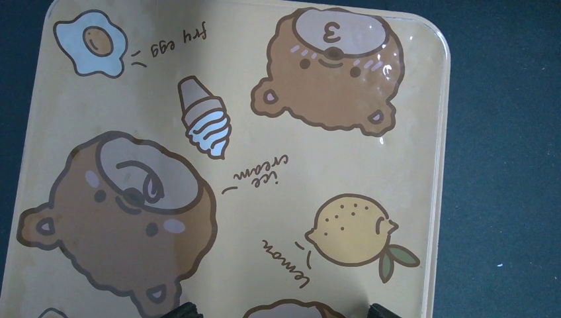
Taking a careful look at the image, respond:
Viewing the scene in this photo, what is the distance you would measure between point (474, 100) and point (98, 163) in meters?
0.215

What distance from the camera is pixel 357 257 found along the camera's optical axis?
11.2 cm

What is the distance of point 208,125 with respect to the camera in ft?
0.415

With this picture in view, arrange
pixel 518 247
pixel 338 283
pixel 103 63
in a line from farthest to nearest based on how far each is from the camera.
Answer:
pixel 518 247 > pixel 103 63 > pixel 338 283

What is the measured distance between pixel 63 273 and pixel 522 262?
0.240 metres

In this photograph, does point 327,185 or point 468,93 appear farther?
point 468,93

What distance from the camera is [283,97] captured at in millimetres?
124

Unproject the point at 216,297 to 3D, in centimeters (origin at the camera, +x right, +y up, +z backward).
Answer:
(-2.7, -5.5, -11.6)

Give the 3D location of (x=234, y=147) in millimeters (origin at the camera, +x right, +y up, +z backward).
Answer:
(-21, 6, -124)

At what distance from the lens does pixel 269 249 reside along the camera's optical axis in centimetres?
11.7

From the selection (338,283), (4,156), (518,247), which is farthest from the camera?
(4,156)

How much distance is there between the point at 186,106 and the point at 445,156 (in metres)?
0.153

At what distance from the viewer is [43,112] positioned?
0.442 feet

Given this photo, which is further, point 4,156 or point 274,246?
point 4,156

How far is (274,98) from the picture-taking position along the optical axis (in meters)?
0.124

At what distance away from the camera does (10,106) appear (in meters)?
0.198

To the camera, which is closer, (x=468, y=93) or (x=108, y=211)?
(x=108, y=211)

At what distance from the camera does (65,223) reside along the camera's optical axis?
5.04 inches

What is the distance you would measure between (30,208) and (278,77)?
12.7 cm

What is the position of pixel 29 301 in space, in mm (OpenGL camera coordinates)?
(-111, -61, -125)

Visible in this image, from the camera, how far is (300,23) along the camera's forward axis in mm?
126

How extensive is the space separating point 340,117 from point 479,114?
0.116 metres

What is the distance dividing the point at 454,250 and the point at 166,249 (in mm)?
159
